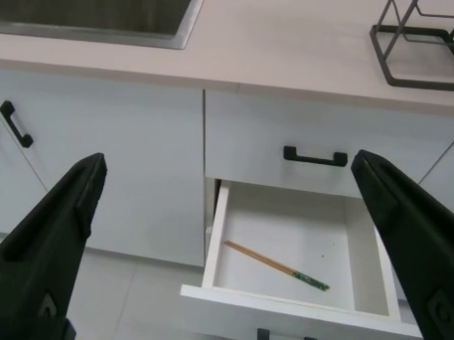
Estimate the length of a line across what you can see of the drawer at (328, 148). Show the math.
Actual size: about 37.1 cm
Edge pixels: (206, 135), (436, 161)
Size in the image = sqrt((436 - 206)^2 + (161 - 135)^2) = 231 px
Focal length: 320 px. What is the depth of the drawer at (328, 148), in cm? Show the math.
Distance from the camera = focal length * actual size / size in the image = 320 * 37.1 / 231 = 51.4 cm
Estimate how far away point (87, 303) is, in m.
0.977
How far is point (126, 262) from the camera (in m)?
1.046
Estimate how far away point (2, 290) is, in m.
0.069
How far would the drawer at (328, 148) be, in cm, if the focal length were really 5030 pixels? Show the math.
Distance from the camera = focal length * actual size / size in the image = 5030 * 37.1 / 231 = 807.8 cm
